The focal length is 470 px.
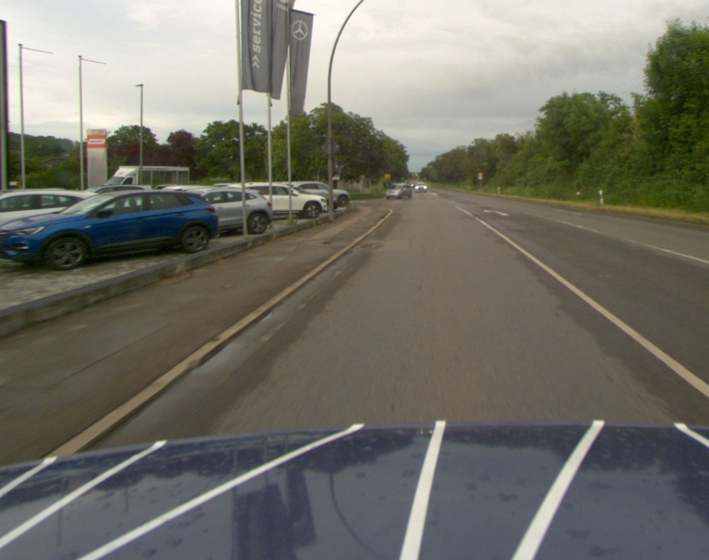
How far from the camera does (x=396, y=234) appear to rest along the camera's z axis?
51.2 ft

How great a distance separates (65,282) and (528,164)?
172 ft

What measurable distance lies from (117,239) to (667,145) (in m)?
23.5

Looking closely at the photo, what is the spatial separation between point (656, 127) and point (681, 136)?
1811 mm

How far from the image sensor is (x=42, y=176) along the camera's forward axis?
55481 mm

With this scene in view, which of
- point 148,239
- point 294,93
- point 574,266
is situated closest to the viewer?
point 574,266

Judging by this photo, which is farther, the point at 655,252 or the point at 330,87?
the point at 330,87

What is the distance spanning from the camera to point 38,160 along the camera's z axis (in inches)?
2544

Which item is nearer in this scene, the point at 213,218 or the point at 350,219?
the point at 213,218

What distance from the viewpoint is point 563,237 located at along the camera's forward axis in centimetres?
1154

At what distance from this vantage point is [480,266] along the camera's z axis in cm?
877

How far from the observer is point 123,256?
11788mm

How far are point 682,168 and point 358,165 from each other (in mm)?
33693

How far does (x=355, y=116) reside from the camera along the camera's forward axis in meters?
46.7

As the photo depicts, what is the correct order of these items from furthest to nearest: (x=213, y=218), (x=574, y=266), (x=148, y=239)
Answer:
(x=213, y=218) > (x=148, y=239) > (x=574, y=266)

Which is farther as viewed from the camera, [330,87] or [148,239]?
[330,87]

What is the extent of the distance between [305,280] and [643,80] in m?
23.0

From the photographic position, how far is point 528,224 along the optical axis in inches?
598

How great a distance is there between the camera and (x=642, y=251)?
892 centimetres

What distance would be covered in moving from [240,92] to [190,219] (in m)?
4.38

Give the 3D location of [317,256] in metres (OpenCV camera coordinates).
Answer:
(-0.75, -0.57, 11.09)

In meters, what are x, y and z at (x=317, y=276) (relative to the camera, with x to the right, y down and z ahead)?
(-0.59, -0.09, 8.87)

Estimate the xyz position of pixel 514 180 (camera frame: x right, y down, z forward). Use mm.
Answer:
(21474, -12942, 58397)
